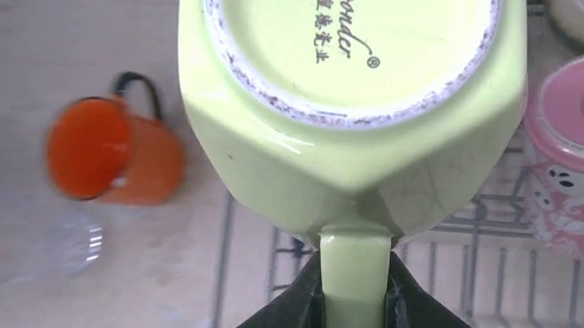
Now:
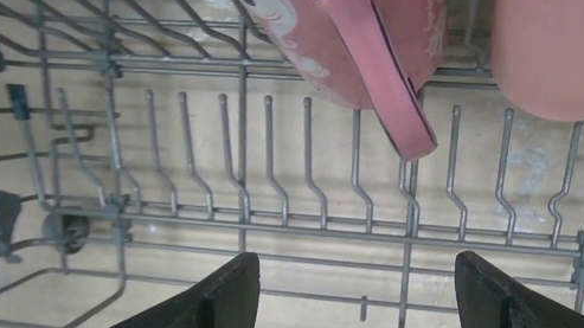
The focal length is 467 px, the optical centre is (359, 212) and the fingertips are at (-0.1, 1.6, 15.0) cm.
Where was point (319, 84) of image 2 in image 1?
[566, 240]
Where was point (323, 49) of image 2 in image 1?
out of view
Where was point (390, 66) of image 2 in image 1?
out of view
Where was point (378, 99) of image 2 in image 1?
out of view
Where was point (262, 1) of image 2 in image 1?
[580, 184]
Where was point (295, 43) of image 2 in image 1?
[580, 211]
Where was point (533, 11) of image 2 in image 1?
out of view
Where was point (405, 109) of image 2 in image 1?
out of view
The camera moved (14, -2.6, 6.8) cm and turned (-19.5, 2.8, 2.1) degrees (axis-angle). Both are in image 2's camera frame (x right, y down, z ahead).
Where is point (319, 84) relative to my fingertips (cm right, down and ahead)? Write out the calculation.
In image 1: (566, 240)
Lens distortion: small
With the camera's turn undone = (566, 240) rotated by (19.5, -2.8, -2.1) degrees = (545, 71)
Disparity in x = 545 - 319 = 226 px
Pixels from centre = 545 - 359 = 186 px
Depth = (focal length × move right - pixels from centre × move ahead) / disparity = (467 × 14 - 186 × 6.8) / 226 = (6538 - 1264.8) / 226 = 5273.2 / 226 = 23.3 cm
Right of the camera = (x - centre x) × depth / focal length = (319 - 359) × 23.3 / 467 = -2.0 cm
Down from the camera = (y - centre y) × depth / focal length = (84 - 212) × 23.3 / 467 = -6.4 cm
From the fingertips = (right, down, depth) - fingertips = (-2.0, -6.4, 23.3) - (-0.1, 1.6, 15.0) = (-1.9, -8.0, 8.3) cm
Would closing now pinch that exact spot? no
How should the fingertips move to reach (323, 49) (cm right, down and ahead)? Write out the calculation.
In image 1: out of view, so can't triangulate
Depth by eye ≈ 18.9 cm
Right of the camera = (x - centre x) × depth / focal length = (323 - 359) × 18.9 / 467 = -1.5 cm
Down from the camera = (y - centre y) × depth / focal length = (49 - 212) × 18.9 / 467 = -6.6 cm
From the fingertips = (right, down, depth) - fingertips = (-1.5, -6.6, 18.9) - (-0.1, 1.6, 15.0) = (-1.4, -8.2, 3.9) cm
Would closing now pinch that exact spot? no
